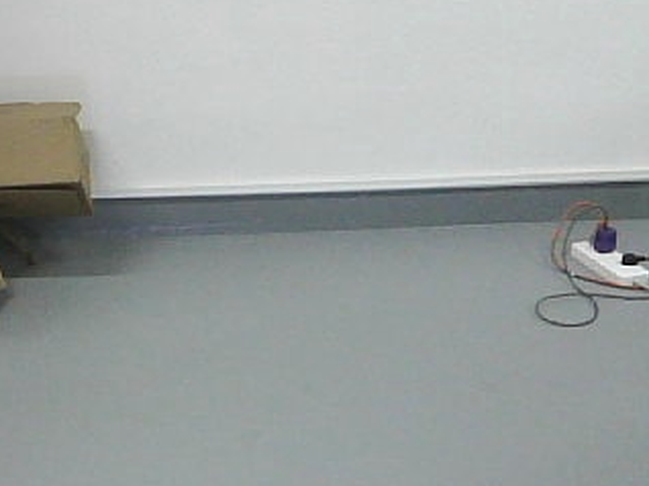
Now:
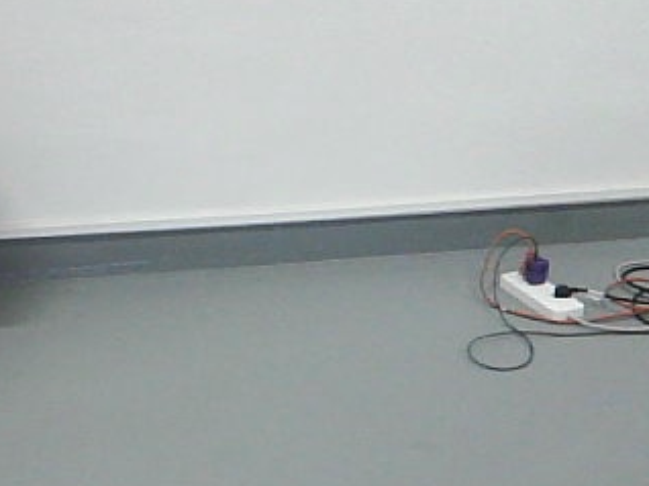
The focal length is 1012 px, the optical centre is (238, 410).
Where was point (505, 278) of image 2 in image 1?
[575, 247]
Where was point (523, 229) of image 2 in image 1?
[596, 202]
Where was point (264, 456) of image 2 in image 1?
[343, 388]
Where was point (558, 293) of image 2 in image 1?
[625, 260]
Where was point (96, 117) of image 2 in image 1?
[202, 87]
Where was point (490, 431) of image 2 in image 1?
[552, 376]
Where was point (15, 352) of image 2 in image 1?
[121, 296]
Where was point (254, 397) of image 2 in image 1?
[335, 340]
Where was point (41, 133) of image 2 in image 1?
[152, 101]
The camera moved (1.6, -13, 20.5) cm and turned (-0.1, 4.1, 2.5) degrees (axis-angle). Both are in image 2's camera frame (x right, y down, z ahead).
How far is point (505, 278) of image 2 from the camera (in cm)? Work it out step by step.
Same point in image 1: (575, 247)
Lens distortion: small
Corrected for the turn = (575, 247) rotated by (0.1, -4.1, -2.5) degrees = (489, 236)
Shift in y = 236 - 278 = -42 px
Pixels from centre = 236 - 410 = -174 px
Depth = (focal length · move down - pixels from centre · move ahead) / shift = (1012 · (-13) - (-174) · 20.5) / (-42) = (-13156 - (-3567)) / (-42) = -9589 / (-42) = 228.3 cm
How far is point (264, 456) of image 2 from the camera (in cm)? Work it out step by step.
Same point in image 1: (343, 388)
Lens distortion: small
Corrected for the turn = (343, 388) rotated by (0.1, -4.1, -2.5) degrees = (269, 383)
Shift in y = 383 - 456 = -73 px
Pixels from centre = 383 - 410 = -27 px
Depth = (focal length · move down - pixels from centre · move ahead) / shift = (1012 · (-13) - (-27) · 20.5) / (-73) = (-13156 - (-553.5)) / (-73) = -12602.5 / (-73) = 172.6 cm
